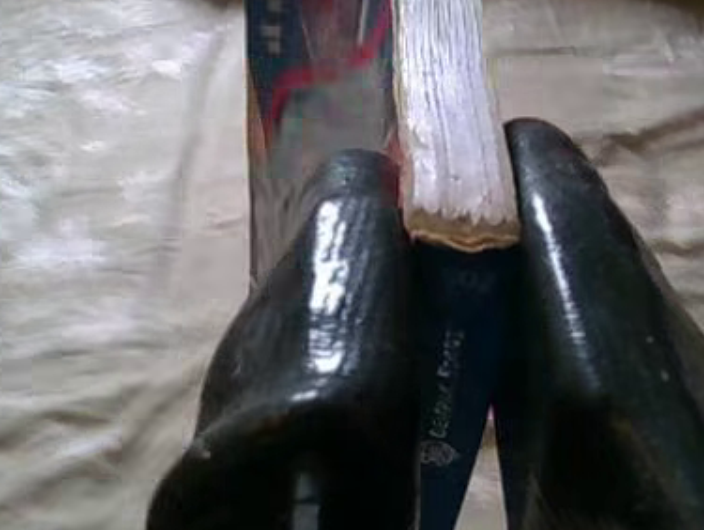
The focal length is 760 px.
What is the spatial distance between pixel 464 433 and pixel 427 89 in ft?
0.122

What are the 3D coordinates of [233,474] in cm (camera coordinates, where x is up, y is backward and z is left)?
(-1.9, -7.0, 1.1)

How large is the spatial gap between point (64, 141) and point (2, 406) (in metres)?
0.349

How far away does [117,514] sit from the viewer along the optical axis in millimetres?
469

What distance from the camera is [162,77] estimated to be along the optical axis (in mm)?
882

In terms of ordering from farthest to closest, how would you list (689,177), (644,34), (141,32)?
(141,32), (644,34), (689,177)

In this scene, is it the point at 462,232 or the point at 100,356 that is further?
the point at 100,356

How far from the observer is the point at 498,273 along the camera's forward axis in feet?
0.225

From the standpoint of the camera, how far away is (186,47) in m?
0.929

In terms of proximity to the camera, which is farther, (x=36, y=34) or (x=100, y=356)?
(x=36, y=34)

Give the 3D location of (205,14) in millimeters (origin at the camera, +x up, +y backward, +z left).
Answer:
(325, -994, 190)

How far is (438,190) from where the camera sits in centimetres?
7.0

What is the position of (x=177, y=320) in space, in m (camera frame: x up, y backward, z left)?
(-0.043, -0.591, 0.134)

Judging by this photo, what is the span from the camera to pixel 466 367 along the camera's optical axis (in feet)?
0.241

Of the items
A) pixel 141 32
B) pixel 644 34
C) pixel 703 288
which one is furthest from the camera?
pixel 141 32

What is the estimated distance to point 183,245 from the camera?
25.94 inches

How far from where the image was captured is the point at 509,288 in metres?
0.069

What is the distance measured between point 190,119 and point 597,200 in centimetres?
77.9

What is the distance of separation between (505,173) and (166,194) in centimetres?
67.3

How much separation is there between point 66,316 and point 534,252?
59.2 cm

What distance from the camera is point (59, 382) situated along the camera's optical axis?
0.555 meters

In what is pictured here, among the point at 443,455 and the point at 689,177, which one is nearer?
the point at 443,455

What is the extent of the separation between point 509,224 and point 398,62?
0.085ft
